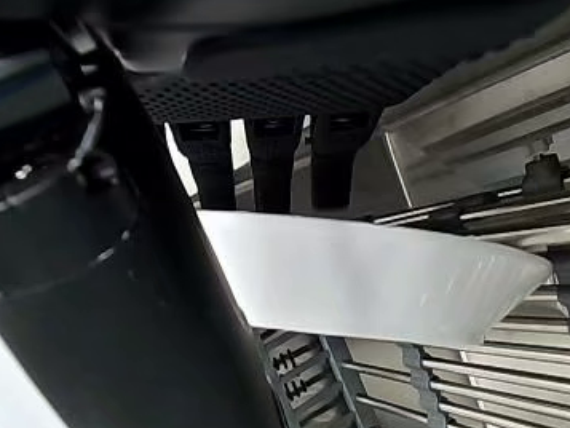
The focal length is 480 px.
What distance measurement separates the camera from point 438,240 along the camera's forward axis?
15.6 centimetres

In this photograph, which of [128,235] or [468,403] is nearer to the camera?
[128,235]

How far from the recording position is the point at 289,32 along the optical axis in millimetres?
56

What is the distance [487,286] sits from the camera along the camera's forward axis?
16.9cm

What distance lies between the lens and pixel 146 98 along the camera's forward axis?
8.6 cm

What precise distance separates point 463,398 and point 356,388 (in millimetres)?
94

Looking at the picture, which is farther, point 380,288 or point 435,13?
point 380,288

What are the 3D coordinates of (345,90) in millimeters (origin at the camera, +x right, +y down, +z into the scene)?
(10, -21, 90)

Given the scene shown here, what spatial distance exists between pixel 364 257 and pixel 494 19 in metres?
0.101

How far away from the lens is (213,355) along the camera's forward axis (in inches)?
2.61

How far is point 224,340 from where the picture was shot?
68 mm

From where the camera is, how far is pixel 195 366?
0.065m

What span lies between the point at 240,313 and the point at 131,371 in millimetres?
21

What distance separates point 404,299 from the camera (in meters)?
0.161

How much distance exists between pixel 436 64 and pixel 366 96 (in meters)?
0.025

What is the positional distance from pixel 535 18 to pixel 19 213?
59 mm

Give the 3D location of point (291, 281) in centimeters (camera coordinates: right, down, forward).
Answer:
(0.2, 2.2, 15.5)

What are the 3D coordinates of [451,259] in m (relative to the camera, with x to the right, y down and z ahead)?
(0.052, 0.015, 0.160)

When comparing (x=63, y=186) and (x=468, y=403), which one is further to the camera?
(x=468, y=403)

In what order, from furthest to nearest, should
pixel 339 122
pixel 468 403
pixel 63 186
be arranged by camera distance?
pixel 468 403, pixel 339 122, pixel 63 186

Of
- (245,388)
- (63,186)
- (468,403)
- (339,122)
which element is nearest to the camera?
(63,186)

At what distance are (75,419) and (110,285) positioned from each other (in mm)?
25

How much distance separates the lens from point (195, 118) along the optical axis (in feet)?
0.324
